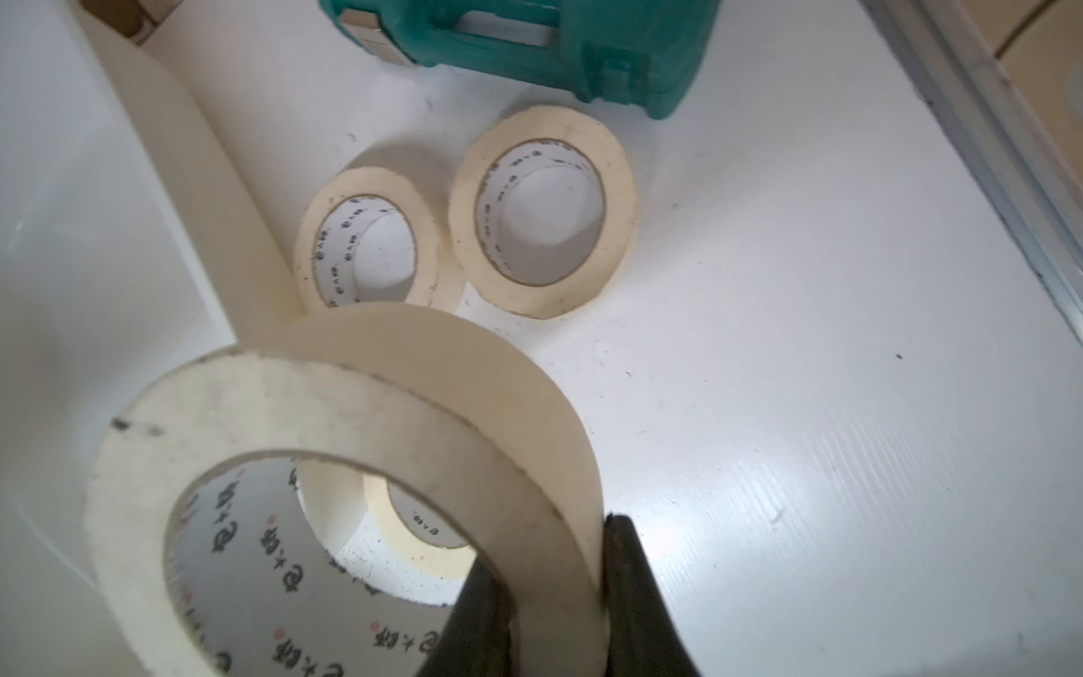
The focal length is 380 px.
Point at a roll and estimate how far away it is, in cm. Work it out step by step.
Position in the image: (547, 137)
Opposite edges: (458, 169), (625, 252)
Apparent size = sqrt((625 - 458)^2 + (252 - 169)^2) = 186 px
True size ≈ 11.3 cm
Depth = focal length * true size / apparent size = 380 * 11.3 / 186 = 23.1 cm
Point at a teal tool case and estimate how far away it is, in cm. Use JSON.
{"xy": [626, 50], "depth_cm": 19.7}
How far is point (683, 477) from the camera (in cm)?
24.4
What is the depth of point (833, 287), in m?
0.226
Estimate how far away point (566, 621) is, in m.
0.072
